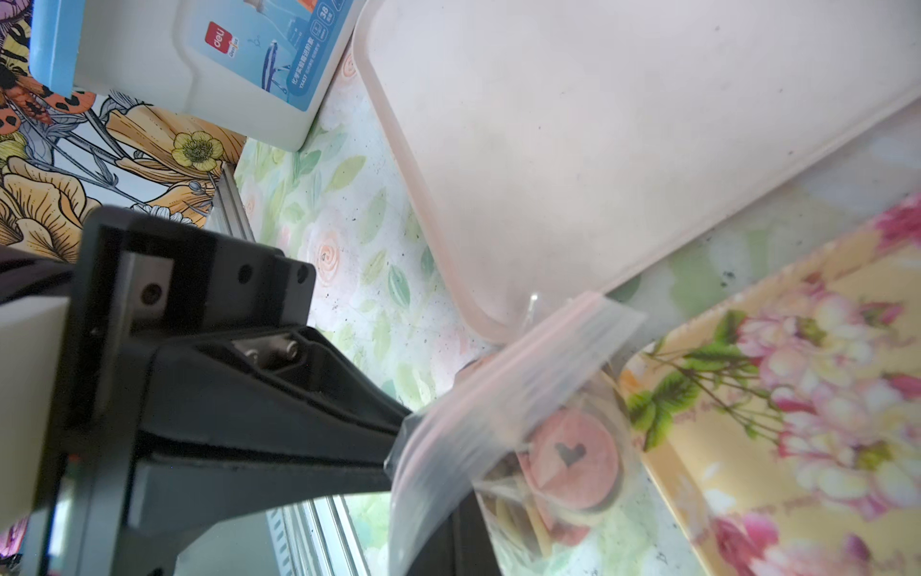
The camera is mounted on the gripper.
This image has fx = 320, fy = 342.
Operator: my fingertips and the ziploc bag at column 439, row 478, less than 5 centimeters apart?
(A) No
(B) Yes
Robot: B
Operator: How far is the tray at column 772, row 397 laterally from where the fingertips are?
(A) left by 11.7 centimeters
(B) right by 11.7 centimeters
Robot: B
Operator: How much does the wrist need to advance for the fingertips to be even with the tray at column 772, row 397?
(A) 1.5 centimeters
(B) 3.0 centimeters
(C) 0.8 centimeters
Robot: B
